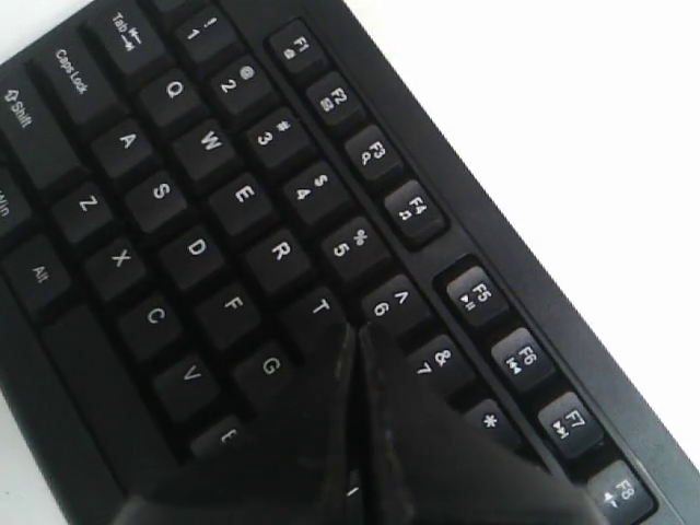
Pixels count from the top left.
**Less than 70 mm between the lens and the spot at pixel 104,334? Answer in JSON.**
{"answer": false}

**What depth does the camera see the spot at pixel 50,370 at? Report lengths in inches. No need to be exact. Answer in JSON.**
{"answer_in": 6}

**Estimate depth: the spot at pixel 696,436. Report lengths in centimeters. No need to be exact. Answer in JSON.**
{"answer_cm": 16}

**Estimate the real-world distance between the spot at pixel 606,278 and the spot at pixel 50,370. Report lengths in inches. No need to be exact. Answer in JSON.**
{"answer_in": 6}

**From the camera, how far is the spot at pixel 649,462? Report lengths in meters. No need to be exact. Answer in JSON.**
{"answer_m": 0.14}

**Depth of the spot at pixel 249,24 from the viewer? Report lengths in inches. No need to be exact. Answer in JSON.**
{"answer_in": 6}

